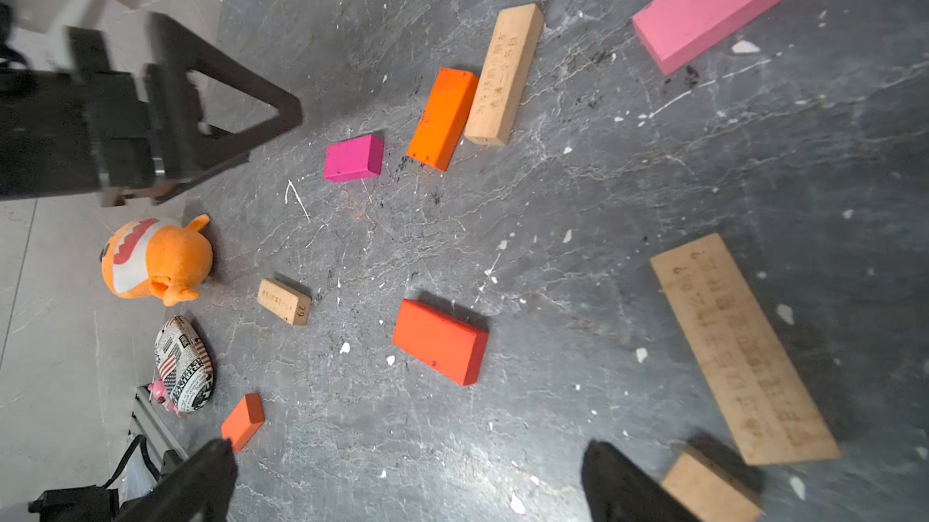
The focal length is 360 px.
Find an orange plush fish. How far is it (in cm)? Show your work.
Location: (156, 257)
Opposite edges: (155, 218), (159, 299)
Span in the image = √((159 − 155)² + (299 − 218)²) = 81 px
Physical span ≈ 10.9 cm
Depth = focal length × physical span / span in the image = 360 × 10.9 / 81 = 48.4 cm
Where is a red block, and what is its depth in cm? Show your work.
Location: (441, 341)
Opposite edges: (396, 323), (481, 362)
Span in the image = √((481 − 396)² + (362 − 323)²) = 94 px
Physical span ≈ 6.1 cm
Depth = focal length × physical span / span in the image = 360 × 6.1 / 94 = 23.4 cm
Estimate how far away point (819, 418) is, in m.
0.12
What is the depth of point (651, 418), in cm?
15.7
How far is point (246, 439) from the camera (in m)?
0.36
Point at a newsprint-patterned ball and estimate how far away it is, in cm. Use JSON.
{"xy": [184, 364], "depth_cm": 44.9}
